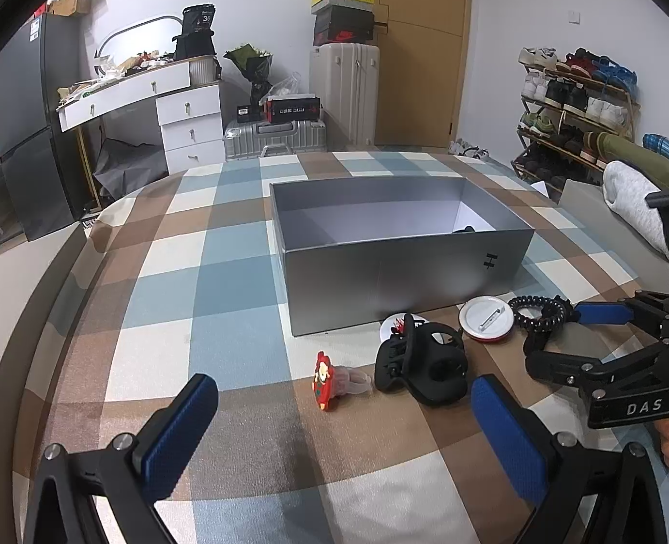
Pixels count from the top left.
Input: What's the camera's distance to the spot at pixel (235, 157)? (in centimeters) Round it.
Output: 124
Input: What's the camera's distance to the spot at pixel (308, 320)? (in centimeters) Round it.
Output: 18
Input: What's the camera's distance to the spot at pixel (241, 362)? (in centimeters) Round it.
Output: 17
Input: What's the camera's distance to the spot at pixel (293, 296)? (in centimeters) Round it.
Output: 17
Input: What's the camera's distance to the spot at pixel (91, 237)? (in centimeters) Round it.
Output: 26
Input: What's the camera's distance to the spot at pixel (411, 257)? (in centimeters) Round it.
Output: 17
